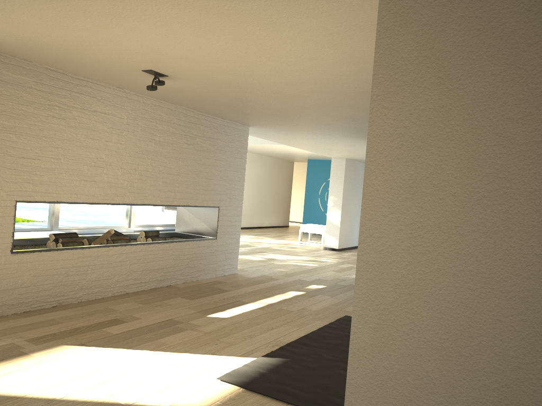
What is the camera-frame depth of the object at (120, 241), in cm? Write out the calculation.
Opposite edges: (106, 240), (130, 239)
Real span parallel to the image plane ≈ 24.2 cm
Apparent span = √((130 - 106)² + (240 - 239)²) = 24 px
Focal length ≈ 470 px
Distance = focal length · real span / apparent span = 470 · 24.2 / 24 = 473.9 cm
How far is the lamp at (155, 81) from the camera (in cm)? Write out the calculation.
Opposite edges: (142, 70), (168, 76)
Real span parallel to the image plane ≈ 21.0 cm
Apparent span = √((168 - 142)² + (76 - 70)²) = 27 px
Distance = focal length · real span / apparent span = 470 · 21.0 / 27 = 365.6 cm
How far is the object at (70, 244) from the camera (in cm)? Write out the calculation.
Opposite edges: (56, 246), (87, 243)
Real span parallel to the image plane ≈ 29.0 cm
Apparent span = √((87 - 56)² + (246 - 243)²) = 31 px
Distance = focal length · real span / apparent span = 470 · 29.0 / 31 = 439.7 cm
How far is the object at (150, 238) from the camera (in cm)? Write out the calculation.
Opposite edges: (139, 240), (159, 237)
Real span parallel to the image plane ≈ 23.5 cm
Apparent span = √((159 - 139)² + (240 - 237)²) = 20 px
Distance = focal length · real span / apparent span = 470 · 23.5 / 20 = 552.2 cm
